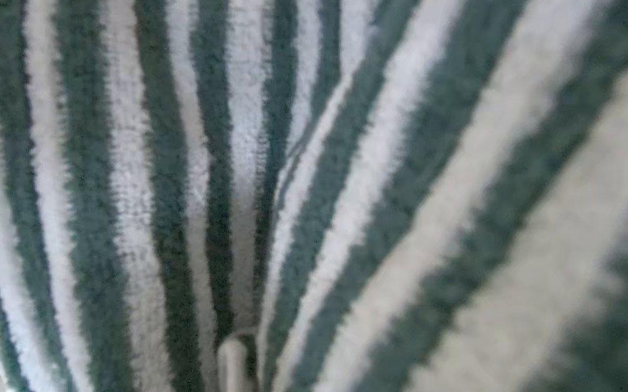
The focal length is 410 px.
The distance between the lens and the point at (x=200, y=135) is 0.09 metres.
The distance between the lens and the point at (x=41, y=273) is 0.09 metres.
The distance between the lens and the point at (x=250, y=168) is 0.10 metres.
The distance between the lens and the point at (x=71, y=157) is 0.08 metres.
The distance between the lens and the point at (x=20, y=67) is 0.08 metres.
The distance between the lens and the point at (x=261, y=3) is 0.09 metres.
